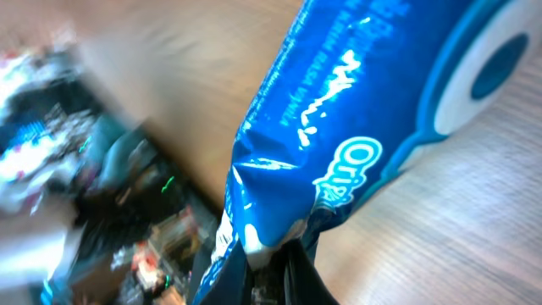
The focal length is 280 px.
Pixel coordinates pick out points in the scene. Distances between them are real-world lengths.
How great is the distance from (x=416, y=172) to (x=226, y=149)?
20.2cm

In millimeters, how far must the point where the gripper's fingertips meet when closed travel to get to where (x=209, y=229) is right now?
296

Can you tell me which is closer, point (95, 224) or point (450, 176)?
point (450, 176)

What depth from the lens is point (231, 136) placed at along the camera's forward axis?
0.284m

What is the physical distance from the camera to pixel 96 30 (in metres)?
0.518

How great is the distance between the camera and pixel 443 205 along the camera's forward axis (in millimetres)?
143

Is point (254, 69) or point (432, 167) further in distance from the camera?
point (254, 69)

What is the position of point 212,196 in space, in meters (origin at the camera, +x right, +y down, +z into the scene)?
(-0.079, 0.063, 0.385)

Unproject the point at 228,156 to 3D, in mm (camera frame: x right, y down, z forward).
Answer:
(-45, 5, 308)

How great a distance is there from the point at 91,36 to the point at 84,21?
0.032 metres

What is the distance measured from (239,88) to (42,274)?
0.295 meters

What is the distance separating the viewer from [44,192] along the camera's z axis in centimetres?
29.2

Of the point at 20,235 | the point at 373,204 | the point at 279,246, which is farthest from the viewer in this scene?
the point at 20,235

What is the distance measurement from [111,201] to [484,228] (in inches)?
14.00

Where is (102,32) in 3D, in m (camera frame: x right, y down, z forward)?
(-0.296, -0.212, 0.487)

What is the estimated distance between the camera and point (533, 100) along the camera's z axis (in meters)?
0.100

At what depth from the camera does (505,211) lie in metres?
0.122

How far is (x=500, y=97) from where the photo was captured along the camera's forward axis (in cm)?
10.7

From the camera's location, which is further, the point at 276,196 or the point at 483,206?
the point at 483,206

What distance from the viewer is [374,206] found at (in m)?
0.178

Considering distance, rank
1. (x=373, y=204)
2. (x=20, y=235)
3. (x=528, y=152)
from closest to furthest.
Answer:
(x=528, y=152)
(x=373, y=204)
(x=20, y=235)

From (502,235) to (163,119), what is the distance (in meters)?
0.414

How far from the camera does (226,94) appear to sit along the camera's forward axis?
0.258 meters

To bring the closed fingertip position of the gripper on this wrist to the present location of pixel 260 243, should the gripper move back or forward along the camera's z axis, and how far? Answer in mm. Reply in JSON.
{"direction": "back", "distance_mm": 18}

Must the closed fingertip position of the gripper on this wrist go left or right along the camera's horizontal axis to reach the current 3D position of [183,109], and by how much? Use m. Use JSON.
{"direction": "left", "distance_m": 0.109}

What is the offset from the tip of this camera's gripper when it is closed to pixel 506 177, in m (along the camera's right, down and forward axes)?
(0.102, -0.024, 0.022)

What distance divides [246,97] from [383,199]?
135mm
